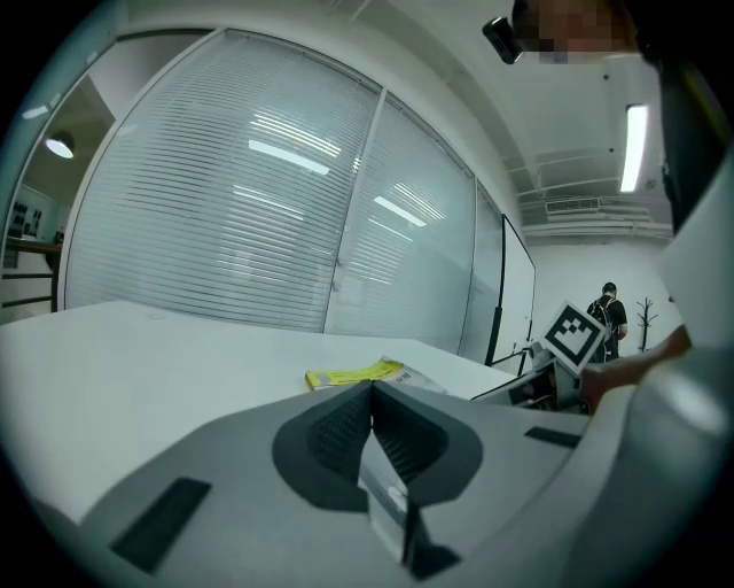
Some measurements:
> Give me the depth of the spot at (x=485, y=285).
Around 138.5 centimetres
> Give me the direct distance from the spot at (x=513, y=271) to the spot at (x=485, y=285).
Around 50.3 centimetres
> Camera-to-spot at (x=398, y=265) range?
Around 82.1 centimetres
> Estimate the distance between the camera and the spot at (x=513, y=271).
Around 90.6 centimetres
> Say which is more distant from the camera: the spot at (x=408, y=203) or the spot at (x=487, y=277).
The spot at (x=487, y=277)
